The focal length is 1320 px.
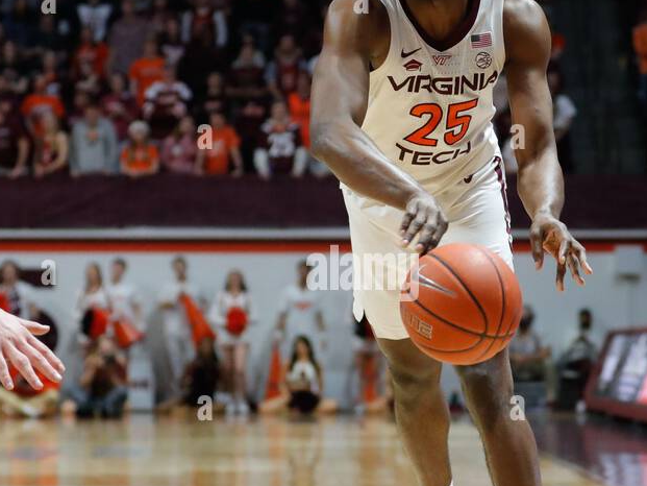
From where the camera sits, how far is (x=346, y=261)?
53.1 ft

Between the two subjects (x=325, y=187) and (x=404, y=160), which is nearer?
(x=404, y=160)

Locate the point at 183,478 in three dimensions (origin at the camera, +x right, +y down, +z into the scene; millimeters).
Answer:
(-950, 1599, 8913)

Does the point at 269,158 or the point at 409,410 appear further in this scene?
the point at 269,158

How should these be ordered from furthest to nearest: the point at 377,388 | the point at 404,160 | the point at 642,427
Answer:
the point at 377,388, the point at 642,427, the point at 404,160

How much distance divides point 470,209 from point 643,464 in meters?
6.00

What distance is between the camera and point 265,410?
16.0m

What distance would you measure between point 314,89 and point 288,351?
1235 centimetres

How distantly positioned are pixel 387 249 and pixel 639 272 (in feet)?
41.8

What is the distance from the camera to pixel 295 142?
56.0 ft

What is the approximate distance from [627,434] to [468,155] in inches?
353

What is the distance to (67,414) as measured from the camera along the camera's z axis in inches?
606

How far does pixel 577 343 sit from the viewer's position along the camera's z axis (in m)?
16.5

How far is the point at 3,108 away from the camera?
1738 centimetres

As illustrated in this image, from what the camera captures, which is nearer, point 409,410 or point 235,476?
point 409,410

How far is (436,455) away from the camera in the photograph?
15.0ft

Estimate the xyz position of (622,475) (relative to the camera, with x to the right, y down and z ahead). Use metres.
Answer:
(2.08, 1.61, 9.04)

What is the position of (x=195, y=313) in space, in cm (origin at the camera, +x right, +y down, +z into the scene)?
(-158, 87, 1631)

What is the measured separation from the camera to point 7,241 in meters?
16.5

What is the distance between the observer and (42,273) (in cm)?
1645

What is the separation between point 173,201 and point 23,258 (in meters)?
1.99

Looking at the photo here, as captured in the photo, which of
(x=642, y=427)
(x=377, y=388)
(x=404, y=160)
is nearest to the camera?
(x=404, y=160)

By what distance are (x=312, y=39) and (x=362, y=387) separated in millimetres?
5384
